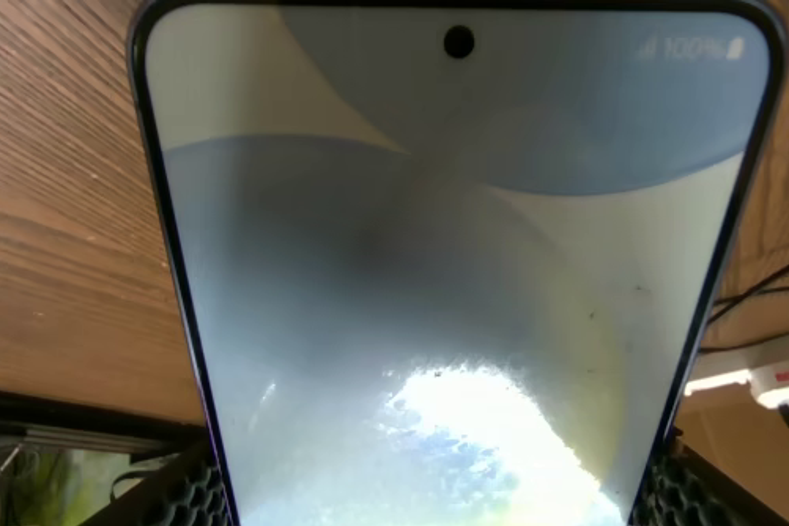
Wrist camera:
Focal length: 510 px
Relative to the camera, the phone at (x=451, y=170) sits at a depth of 7.0 centimetres.
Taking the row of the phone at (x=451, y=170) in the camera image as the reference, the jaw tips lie below it.
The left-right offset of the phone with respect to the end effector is 0.6 centimetres right.
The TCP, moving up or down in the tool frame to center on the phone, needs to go 5.5 centimetres up.
